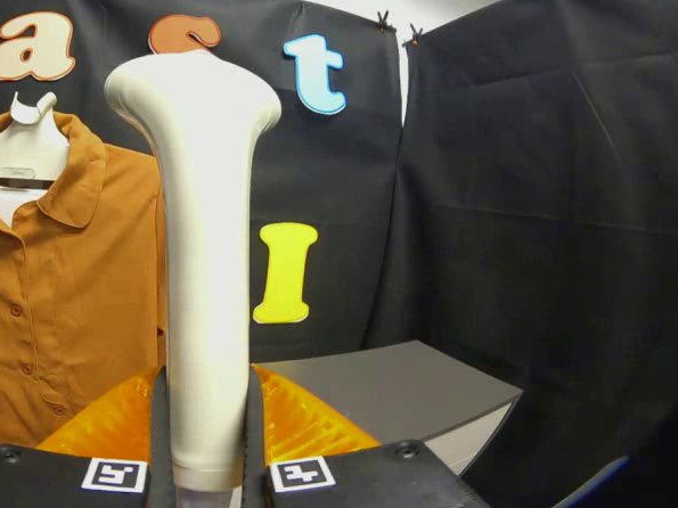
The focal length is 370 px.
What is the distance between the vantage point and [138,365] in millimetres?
407

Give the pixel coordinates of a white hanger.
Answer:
(24, 149)

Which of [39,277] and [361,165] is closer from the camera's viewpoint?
[39,277]

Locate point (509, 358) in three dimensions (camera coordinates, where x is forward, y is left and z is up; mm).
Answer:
(817, -441, -294)

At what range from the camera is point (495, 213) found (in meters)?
0.894

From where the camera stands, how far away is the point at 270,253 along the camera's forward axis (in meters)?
0.969

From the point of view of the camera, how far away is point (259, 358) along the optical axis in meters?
1.001

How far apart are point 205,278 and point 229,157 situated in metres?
0.048

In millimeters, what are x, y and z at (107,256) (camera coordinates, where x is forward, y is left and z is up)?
(388, 274, -10)

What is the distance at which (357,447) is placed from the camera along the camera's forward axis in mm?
91

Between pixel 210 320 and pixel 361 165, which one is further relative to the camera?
pixel 361 165

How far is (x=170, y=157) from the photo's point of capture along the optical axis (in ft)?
0.369

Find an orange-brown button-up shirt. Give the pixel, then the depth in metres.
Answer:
[21, 295], 0.329 metres

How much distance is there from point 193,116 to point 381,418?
1.695 feet

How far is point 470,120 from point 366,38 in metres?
0.462

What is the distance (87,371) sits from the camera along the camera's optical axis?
379 millimetres

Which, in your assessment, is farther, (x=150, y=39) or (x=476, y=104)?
(x=476, y=104)

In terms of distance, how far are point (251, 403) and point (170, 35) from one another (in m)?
0.985

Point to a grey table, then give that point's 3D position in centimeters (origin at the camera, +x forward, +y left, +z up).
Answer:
(397, 392), at (57.4, -11.1, -25.7)

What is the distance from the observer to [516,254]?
84.1cm
